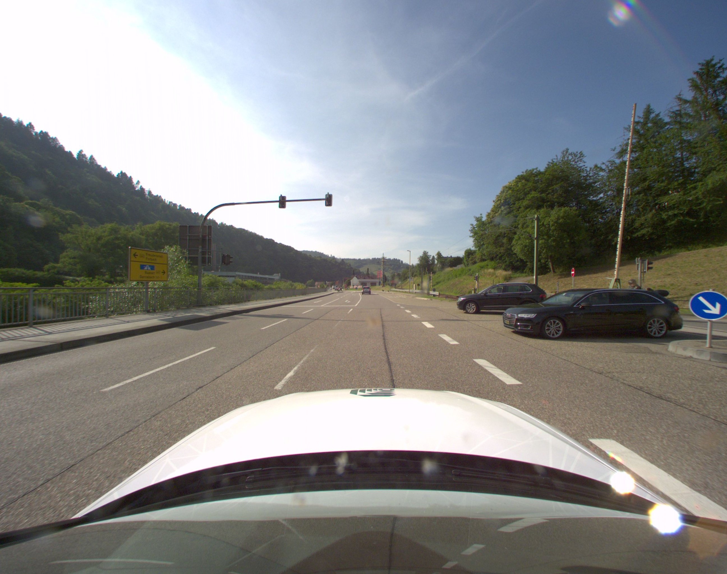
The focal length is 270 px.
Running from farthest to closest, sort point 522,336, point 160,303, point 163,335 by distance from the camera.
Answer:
1. point 160,303
2. point 163,335
3. point 522,336

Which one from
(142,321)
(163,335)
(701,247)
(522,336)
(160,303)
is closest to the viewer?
(522,336)

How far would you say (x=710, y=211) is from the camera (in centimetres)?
2858

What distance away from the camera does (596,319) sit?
7615mm

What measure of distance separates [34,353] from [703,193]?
54.9m

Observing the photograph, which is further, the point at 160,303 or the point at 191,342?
the point at 160,303

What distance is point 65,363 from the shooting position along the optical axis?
548 centimetres

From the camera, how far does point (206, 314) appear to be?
13157 millimetres

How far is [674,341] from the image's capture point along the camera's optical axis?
6.38 meters

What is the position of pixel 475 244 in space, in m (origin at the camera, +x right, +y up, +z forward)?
(21.01, 8.01, 53.62)

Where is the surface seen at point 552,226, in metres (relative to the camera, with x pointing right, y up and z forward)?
(22.48, 7.09, 33.18)

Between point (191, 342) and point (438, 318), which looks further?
point (438, 318)

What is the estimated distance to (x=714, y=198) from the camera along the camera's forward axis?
27520 mm

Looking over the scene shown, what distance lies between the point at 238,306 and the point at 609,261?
44.3m

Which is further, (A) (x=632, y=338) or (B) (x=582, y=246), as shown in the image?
(B) (x=582, y=246)

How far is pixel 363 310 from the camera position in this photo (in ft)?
58.4

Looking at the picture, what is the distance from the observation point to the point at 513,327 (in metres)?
8.63

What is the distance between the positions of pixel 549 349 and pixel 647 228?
39.7 m

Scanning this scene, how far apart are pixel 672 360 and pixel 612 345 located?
1270 millimetres

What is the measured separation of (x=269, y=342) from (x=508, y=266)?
50.8m

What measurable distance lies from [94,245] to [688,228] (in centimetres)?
11861

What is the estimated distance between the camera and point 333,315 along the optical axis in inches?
581

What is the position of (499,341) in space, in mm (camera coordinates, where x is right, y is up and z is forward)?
(3613, -1523, 7475)
